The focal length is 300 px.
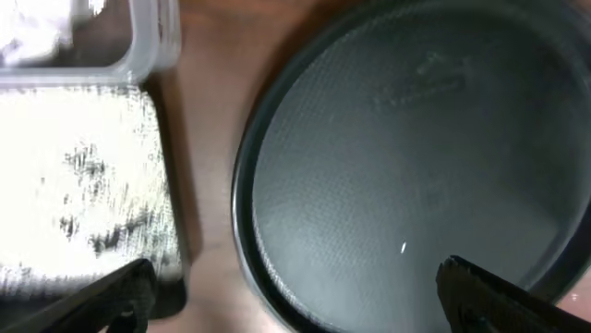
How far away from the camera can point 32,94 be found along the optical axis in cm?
21.0

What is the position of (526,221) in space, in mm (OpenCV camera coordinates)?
(224, 54, 292)

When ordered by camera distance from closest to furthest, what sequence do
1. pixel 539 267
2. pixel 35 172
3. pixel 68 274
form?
pixel 35 172 < pixel 68 274 < pixel 539 267

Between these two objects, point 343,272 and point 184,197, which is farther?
point 343,272

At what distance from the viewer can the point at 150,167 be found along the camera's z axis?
0.236m

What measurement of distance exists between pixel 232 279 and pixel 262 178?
0.107 metres

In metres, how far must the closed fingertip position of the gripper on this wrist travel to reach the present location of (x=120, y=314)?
0.050

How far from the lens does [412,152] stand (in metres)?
0.257

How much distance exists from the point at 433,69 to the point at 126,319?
0.251 meters

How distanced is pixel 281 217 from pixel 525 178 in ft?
0.757

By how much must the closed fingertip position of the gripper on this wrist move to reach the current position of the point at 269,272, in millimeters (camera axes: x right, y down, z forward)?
(-26, 63, 181)

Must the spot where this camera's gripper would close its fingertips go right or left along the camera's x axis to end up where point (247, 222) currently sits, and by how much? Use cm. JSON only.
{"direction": "left", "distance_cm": 4.3}

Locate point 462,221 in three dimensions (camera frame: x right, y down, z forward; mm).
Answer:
(155, 52, 284)

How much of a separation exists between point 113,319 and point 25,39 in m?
0.203

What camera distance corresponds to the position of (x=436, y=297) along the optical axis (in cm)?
30.8

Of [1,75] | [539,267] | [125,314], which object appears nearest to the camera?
[125,314]

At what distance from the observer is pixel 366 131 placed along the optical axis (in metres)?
0.247

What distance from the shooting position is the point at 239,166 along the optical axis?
0.789ft

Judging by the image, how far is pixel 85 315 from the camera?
0.066 m

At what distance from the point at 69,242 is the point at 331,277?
22.9 centimetres

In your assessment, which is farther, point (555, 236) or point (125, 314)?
point (555, 236)

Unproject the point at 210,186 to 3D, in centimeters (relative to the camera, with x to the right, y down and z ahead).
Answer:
(-7.4, 1.6, 25.1)

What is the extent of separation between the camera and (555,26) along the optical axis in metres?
0.232

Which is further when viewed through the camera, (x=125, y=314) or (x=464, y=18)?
(x=464, y=18)

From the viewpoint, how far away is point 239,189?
24.6 cm

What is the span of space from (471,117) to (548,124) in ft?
0.249

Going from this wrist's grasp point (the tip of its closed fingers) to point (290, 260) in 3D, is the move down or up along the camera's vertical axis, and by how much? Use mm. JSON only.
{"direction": "down", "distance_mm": 52}
